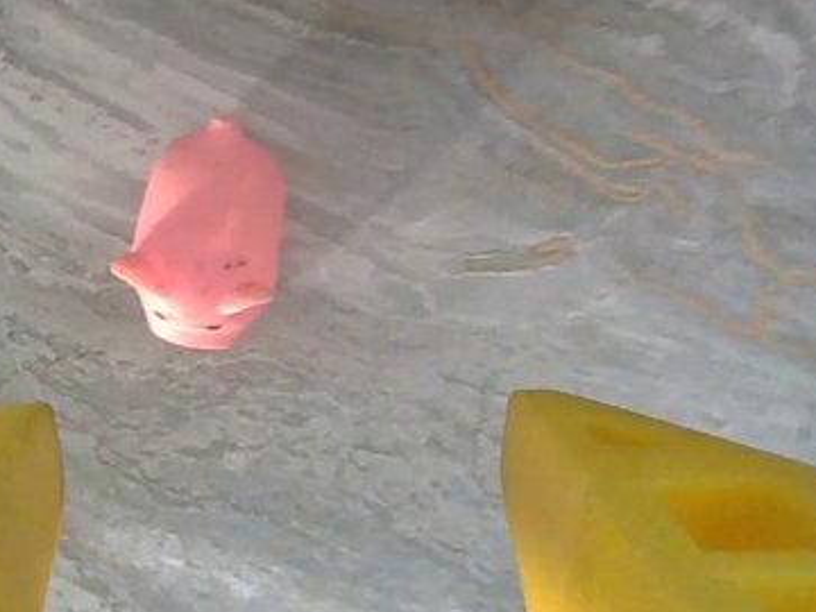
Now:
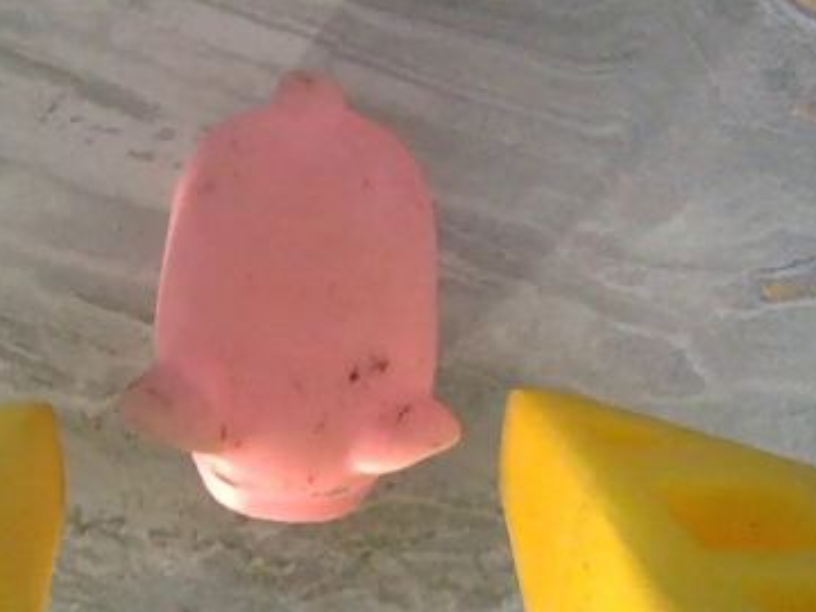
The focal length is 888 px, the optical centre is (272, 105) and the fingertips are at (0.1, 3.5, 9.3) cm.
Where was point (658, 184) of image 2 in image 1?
[417, 200]
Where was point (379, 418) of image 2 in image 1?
[236, 287]
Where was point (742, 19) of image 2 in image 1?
[472, 115]
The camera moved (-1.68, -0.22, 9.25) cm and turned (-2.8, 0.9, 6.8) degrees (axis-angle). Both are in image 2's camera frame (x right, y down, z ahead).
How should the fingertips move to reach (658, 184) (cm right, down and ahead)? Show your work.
In image 1: (417, 200)
Lens distortion: small
With the camera's turn undone = (417, 200) rotated by (2.8, -0.9, -6.8) degrees = (410, 139)
Shift in x = 410 - 658 = -248 px
Pixels from centre = 410 - 272 = 138 px
Depth = (focal length * move right - pixels from centre * move ahead) / shift = (888 * (-1.68) - 138 * 9.25) / (-248) = (-1491.84 - 1276.5) / (-248) = -2768.34 / (-248) = 11.2 cm
Right of the camera = (x - centre x) * depth / focal length = (658 - 272) * 11.2 / 888 = 4.9 cm
Down from the camera = (y - centre y) * depth / focal length = (184 - 105) * 11.2 / 888 = 1.0 cm
From the fingertips = (right, down, depth) - fingertips = (4.9, 1.0, 11.2) - (0.1, 3.5, 9.3) = (4.8, -2.5, 1.9) cm
Would closing now pinch that exact spot? no
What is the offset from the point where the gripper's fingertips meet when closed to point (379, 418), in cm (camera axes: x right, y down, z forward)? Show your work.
In image 1: (236, 287)
Lens distortion: small
With the camera's turn undone = (236, 287) rotated by (2.8, -0.9, -6.8) degrees = (242, 246)
Shift in y = 246 - 418 = -172 px
Pixels from centre = 246 - 105 = 141 px
Depth = (focal length * move down - pixels from centre * move ahead) / shift = (888 * (-0.22) - 141 * 9.25) / (-172) = (-195.36 - 1304.25) / (-172) = -1499.61 / (-172) = 8.7 cm
Right of the camera = (x - centre x) * depth / focal length = (379 - 272) * 8.7 / 888 = 1.0 cm
Down from the camera = (y - centre y) * depth / focal length = (418 - 105) * 8.7 / 888 = 3.1 cm
From the fingertips = (right, down, depth) - fingertips = (1.0, 3.1, 8.7) - (0.1, 3.5, 9.3) = (0.9, -0.4, -0.6) cm
Would closing now pinch that exact spot? yes
